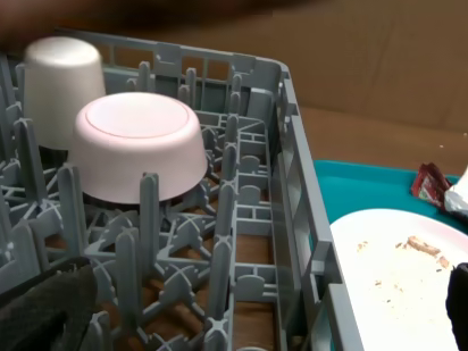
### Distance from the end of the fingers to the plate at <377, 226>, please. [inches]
10.5

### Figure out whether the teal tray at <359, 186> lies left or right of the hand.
right

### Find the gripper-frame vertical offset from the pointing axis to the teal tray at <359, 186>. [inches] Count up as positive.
-6.5

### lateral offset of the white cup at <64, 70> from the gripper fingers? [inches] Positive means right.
-7.0

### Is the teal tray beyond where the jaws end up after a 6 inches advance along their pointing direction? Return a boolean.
True

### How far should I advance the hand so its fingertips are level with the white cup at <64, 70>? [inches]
9.4

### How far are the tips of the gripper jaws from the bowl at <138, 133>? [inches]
8.7

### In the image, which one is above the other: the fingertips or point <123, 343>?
The fingertips

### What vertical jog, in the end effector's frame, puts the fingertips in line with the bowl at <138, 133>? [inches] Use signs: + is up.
-1.7

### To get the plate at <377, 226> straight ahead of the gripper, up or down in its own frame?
down

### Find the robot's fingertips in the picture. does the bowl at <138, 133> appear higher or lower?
Higher

